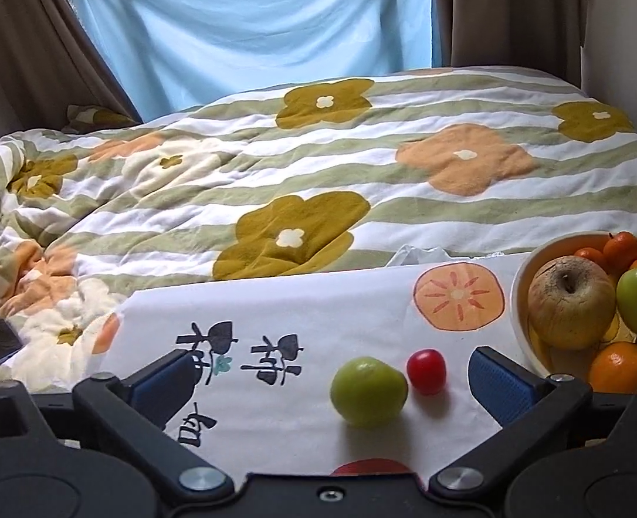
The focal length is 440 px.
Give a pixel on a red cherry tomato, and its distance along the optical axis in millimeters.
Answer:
(427, 370), 311 millimeters

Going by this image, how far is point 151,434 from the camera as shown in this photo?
0.247 feet

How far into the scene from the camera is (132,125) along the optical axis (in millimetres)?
1544

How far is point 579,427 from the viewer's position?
8.7 cm

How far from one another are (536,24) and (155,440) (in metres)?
1.650

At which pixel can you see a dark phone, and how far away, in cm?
(0,341), 71.7 cm

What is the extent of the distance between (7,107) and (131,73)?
534 millimetres

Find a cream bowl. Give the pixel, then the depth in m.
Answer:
(518,311), 0.318 m

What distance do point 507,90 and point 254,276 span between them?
2.892 ft

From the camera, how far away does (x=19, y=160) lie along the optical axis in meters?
1.044

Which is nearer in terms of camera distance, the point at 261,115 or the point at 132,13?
the point at 261,115

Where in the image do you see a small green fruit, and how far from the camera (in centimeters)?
(368, 392), 28.5 centimeters

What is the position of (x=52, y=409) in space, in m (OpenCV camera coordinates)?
(-0.063, 0.036, 0.085)

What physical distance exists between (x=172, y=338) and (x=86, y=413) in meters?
0.338

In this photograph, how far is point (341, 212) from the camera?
0.807 metres

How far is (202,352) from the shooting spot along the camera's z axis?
388 millimetres

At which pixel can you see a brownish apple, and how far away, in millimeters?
(571,302), 279 millimeters

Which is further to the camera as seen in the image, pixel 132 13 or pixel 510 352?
pixel 132 13

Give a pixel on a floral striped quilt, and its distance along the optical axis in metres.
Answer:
(339,176), 0.898 metres

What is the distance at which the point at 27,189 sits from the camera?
1035mm

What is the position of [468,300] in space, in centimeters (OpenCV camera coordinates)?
(13.6, 3.8, 37.9)

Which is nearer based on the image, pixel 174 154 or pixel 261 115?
pixel 174 154

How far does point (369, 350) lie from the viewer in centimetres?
36.2
